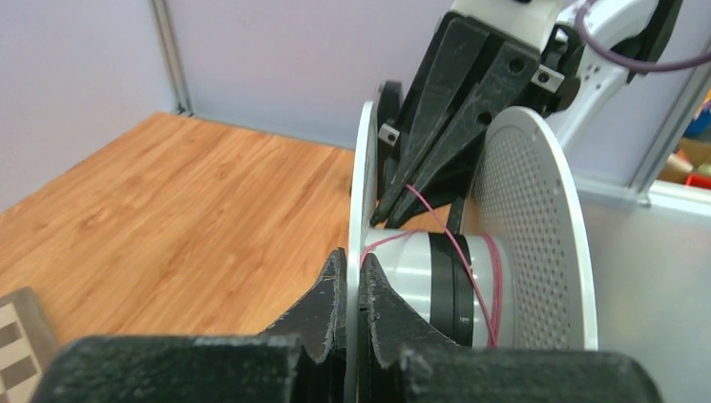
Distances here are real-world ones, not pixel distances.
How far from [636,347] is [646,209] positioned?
0.329m

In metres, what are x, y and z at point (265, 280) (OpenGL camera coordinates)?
(-0.128, -0.113, -0.587)

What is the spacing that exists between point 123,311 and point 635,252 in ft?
2.506

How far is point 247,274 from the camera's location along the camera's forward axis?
594 mm

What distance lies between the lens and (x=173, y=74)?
38.49 inches

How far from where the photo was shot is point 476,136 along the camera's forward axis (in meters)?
0.221

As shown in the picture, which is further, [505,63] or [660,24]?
[660,24]

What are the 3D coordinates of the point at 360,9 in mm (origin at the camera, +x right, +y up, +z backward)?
(9, 359, -778)

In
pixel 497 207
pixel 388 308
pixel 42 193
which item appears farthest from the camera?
pixel 42 193

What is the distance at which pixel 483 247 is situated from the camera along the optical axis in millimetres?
169

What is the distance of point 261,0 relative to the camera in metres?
0.826

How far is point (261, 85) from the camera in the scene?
944mm

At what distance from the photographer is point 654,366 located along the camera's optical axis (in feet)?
1.627

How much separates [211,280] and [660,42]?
0.646m

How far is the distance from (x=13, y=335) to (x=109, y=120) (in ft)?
1.651

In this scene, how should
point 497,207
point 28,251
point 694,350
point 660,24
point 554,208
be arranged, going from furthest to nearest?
point 28,251
point 694,350
point 660,24
point 497,207
point 554,208

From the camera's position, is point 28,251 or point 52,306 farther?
point 28,251

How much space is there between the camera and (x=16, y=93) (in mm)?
664

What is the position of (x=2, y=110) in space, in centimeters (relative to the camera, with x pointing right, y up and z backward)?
(-55.7, 14.4, -64.9)

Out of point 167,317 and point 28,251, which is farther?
point 28,251

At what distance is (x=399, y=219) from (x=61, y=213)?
692 millimetres

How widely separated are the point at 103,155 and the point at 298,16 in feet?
1.556

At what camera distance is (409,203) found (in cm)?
21.5
